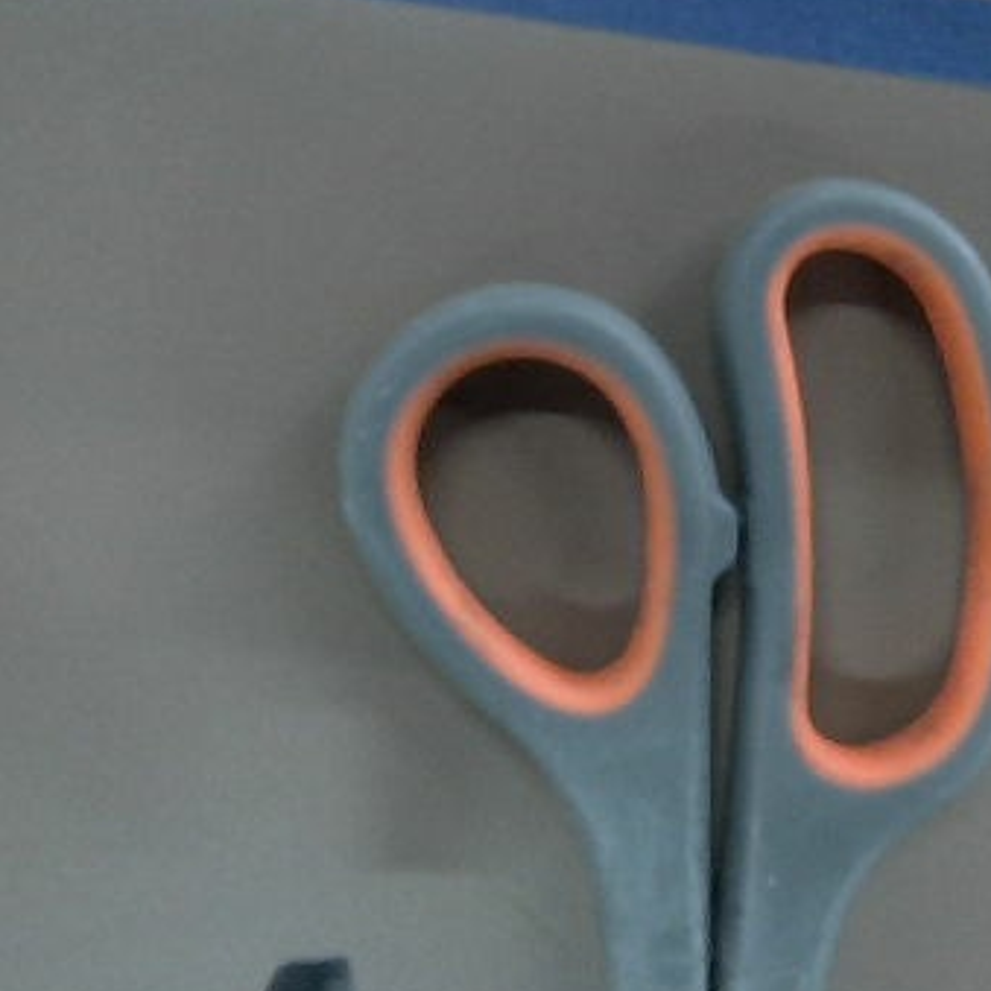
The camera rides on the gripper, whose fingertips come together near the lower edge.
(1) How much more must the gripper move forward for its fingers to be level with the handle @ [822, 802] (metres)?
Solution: 0.006 metres
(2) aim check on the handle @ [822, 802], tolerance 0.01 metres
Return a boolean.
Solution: false
